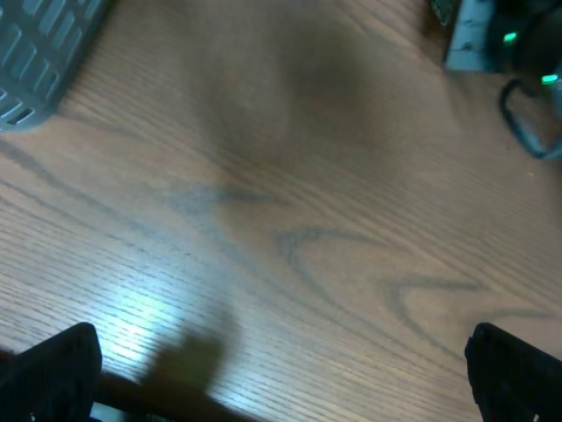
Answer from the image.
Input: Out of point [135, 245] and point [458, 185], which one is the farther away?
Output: point [458, 185]
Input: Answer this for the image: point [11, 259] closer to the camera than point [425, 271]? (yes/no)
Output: yes
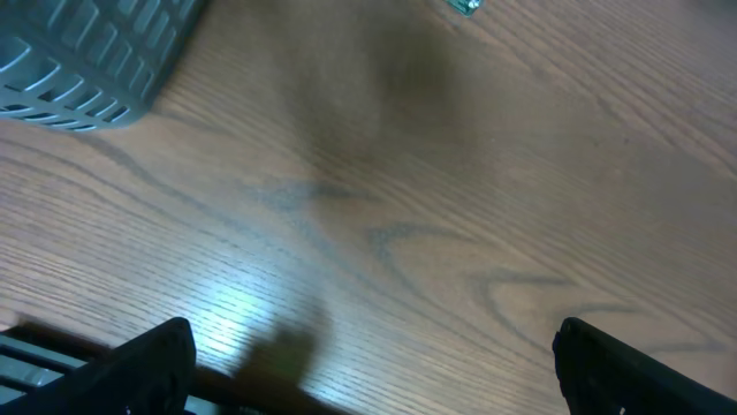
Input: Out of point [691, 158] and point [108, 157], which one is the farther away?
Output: point [691, 158]
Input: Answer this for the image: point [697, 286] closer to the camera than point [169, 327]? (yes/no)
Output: no
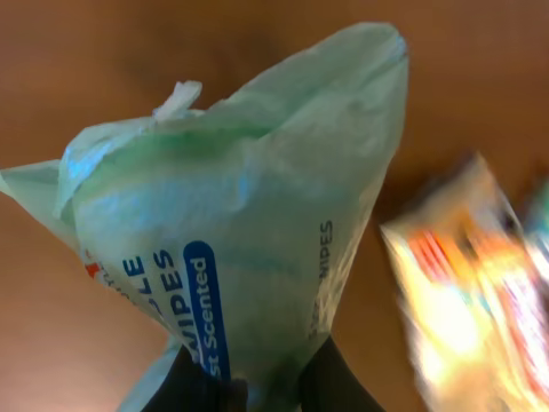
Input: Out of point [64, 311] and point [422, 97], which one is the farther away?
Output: point [422, 97]
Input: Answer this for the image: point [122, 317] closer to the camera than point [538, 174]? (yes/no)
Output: yes
